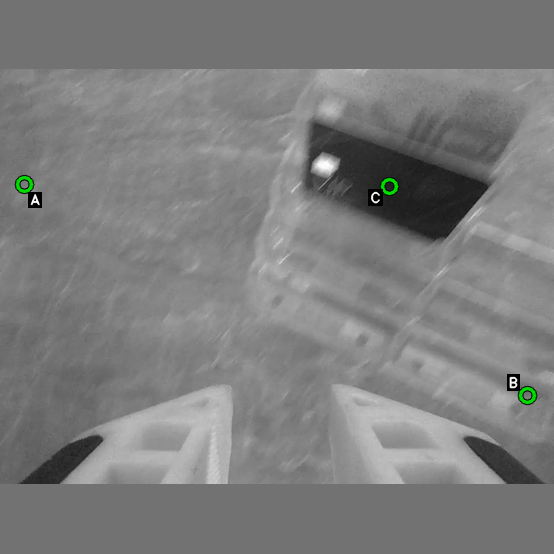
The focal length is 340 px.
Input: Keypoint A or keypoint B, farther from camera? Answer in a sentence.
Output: Keypoint A lies farther out.
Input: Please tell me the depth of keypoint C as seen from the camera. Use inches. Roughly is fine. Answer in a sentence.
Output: I'd say 7 inches.
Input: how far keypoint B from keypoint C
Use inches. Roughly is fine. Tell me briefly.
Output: Roughly 6 inches in a straight line.
